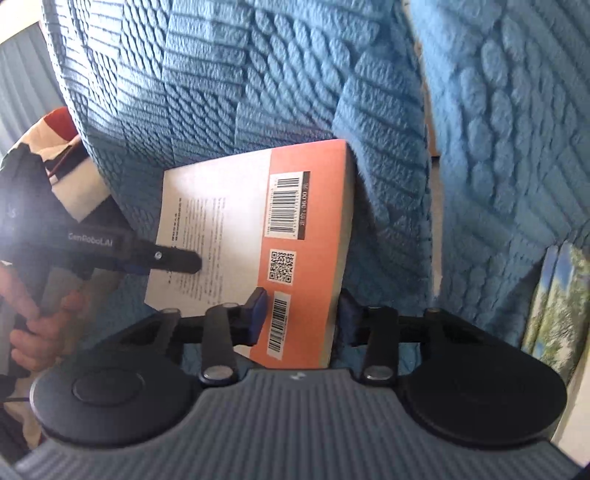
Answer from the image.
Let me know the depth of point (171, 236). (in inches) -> 9.3
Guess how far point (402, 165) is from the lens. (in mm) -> 123
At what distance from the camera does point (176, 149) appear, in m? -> 0.208
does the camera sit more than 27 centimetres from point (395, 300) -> nope
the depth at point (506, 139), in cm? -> 7.0
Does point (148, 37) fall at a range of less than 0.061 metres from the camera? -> nope
